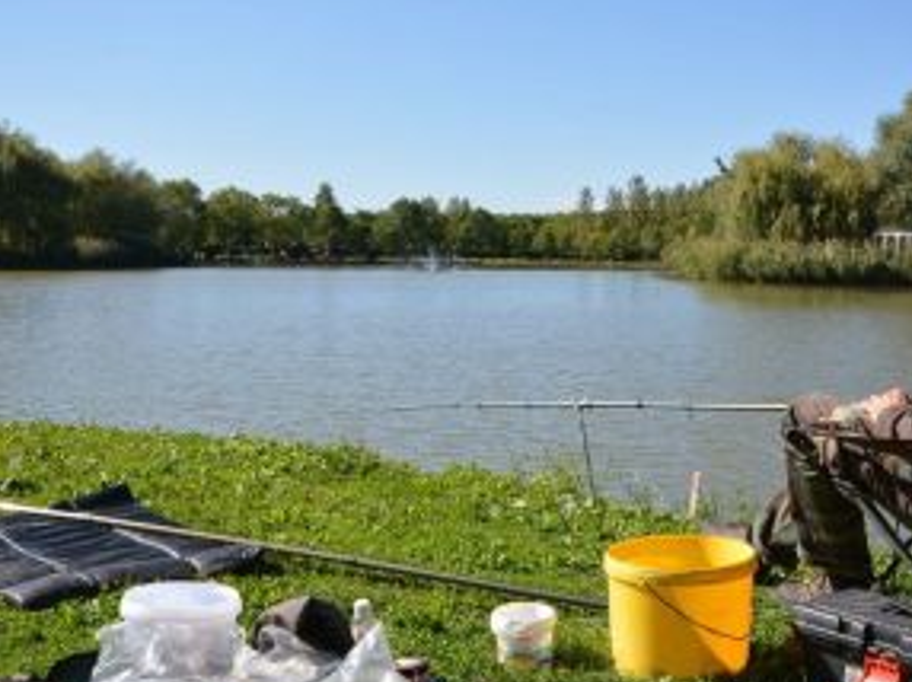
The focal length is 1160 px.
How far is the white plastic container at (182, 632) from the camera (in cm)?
311.1
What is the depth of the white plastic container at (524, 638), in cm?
366.8
